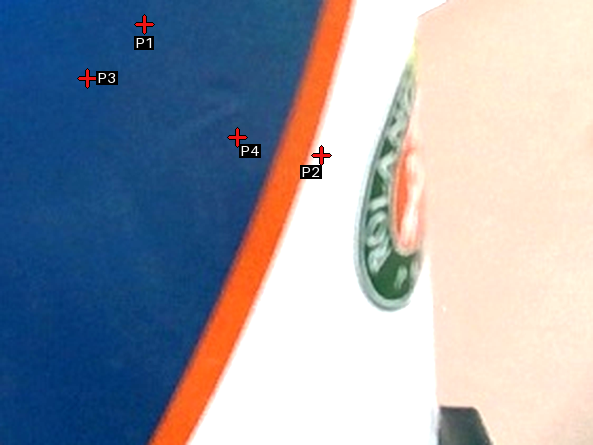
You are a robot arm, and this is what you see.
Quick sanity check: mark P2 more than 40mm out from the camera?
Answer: Yes.
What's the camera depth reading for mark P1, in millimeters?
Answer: 68
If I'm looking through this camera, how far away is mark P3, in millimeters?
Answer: 68
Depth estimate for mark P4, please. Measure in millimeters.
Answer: 76
